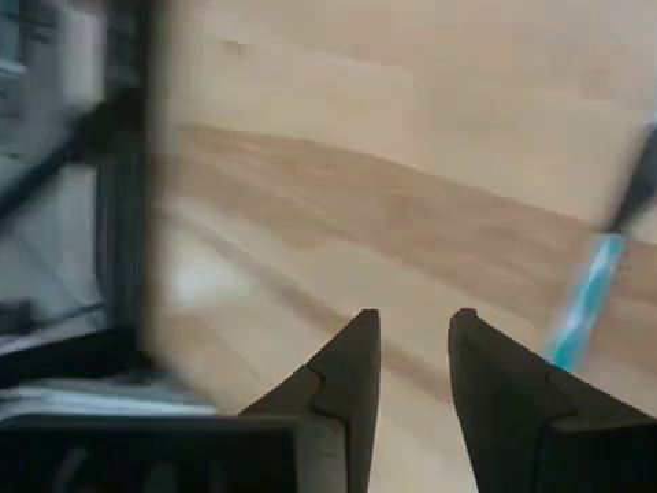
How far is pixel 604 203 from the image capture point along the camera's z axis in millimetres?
152

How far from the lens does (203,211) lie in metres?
0.348

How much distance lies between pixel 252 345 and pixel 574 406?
284 millimetres

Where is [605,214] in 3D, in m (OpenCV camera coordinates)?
(0.101, -0.012, 0.152)

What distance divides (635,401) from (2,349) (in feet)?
1.468

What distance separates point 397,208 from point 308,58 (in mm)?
102

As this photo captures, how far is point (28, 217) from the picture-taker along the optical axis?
343 millimetres

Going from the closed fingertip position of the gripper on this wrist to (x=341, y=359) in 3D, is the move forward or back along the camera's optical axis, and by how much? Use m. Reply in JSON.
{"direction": "back", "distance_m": 0.032}

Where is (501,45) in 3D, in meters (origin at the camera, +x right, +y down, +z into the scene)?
(0.070, -0.081, 0.173)

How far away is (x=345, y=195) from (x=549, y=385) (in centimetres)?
18.6

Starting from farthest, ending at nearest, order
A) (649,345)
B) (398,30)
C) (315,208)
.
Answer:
(315,208)
(398,30)
(649,345)

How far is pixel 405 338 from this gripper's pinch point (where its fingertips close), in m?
0.122

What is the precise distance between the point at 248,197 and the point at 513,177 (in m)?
0.183

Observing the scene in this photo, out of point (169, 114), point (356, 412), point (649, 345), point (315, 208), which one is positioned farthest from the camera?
point (169, 114)

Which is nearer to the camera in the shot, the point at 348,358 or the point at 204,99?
the point at 348,358

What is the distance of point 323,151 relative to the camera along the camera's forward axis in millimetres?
250

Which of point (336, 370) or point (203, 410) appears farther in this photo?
point (203, 410)

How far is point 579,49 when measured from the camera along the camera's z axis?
0.500ft

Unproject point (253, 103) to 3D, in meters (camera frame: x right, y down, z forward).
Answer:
(-0.047, -0.091, 0.289)

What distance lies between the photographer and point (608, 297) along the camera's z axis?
15.5cm

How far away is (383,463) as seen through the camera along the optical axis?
245 millimetres

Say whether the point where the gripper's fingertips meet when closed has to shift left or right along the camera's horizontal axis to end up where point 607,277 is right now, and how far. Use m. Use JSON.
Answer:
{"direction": "right", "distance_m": 0.081}

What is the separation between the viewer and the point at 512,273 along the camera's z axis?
18.0 centimetres

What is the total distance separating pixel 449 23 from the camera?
0.187 meters

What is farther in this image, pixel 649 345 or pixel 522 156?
pixel 522 156

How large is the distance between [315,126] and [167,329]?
0.257m

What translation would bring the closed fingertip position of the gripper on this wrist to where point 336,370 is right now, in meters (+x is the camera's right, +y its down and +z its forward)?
(-0.020, 0.001, -0.035)
